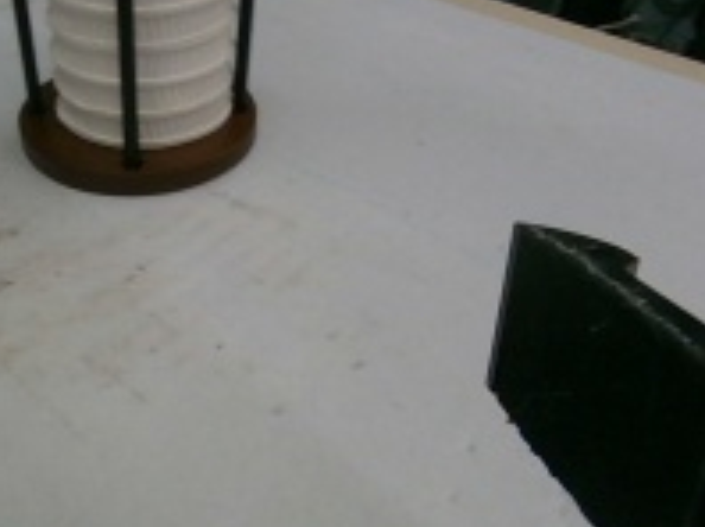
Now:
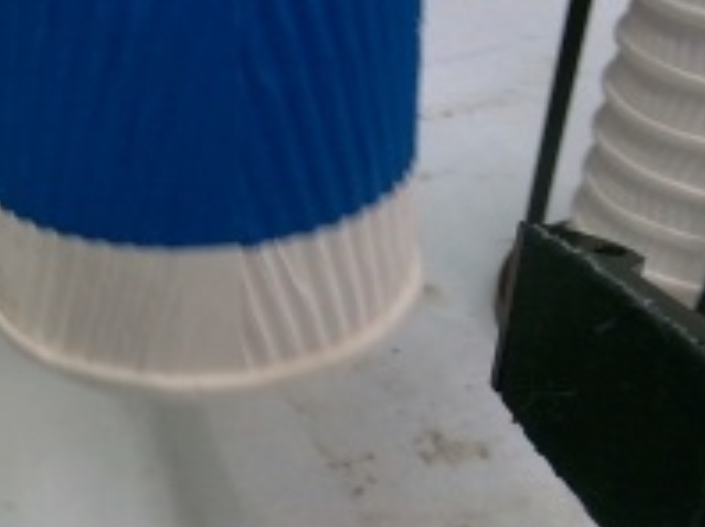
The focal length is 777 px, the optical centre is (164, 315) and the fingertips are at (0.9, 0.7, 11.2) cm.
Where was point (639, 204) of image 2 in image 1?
[73, 61]
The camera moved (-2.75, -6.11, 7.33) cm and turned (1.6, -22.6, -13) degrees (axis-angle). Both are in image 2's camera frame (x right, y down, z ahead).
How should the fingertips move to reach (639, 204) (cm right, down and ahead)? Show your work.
Match in image 1: (73, 61)
Lens distortion: small
Corrected for the turn = (73, 61) rotated by (-1.6, 22.6, 13) degrees = (443, 95)
Parallax in x = 443 − 639 = -196 px
Pixels from centre = 443 − 164 = 279 px
Depth = (focal length × move right − pixels from centre × move ahead) / parallax = (777 × (-2.75) − 279 × 7.33) / (-196) = (-2136.75 − 2045.07) / (-196) = -4181.82 / (-196) = 21.3 cm
Right of the camera = (x − centre x) × depth / focal length = (639 − 164) × 21.3 / 777 = 13.0 cm
Down from the camera = (y − centre y) × depth / focal length = (204 − 315) × 21.3 / 777 = -3.0 cm
Offset = (right, down, depth) − fingertips = (13.0, -3.0, 21.3) − (0.9, 0.7, 11.2) = (12.1, -3.7, 10.1) cm
Between the fingers? no
